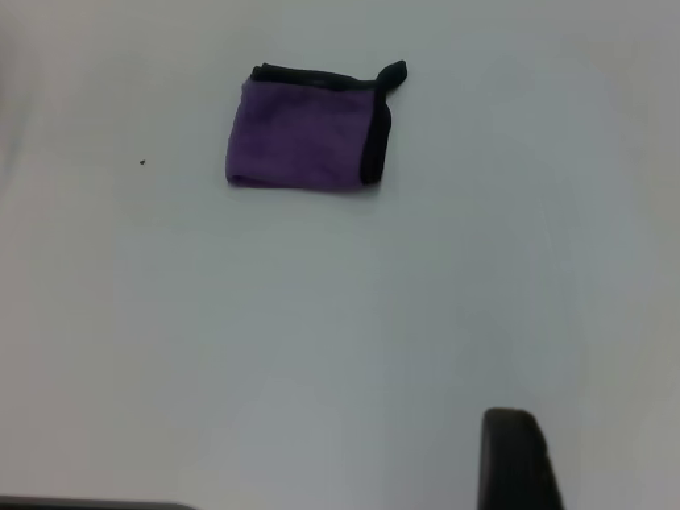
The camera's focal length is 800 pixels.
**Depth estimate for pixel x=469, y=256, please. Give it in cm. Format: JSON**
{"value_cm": 52.8}

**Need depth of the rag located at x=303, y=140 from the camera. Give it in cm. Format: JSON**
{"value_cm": 57.3}

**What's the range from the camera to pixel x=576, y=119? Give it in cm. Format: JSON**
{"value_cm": 58.0}

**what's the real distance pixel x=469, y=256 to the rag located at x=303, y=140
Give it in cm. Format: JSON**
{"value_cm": 14.6}

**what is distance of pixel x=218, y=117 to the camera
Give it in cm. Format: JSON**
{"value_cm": 60.6}

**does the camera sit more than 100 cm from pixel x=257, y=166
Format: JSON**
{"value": false}

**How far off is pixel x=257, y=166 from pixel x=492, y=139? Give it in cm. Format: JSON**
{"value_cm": 17.0}

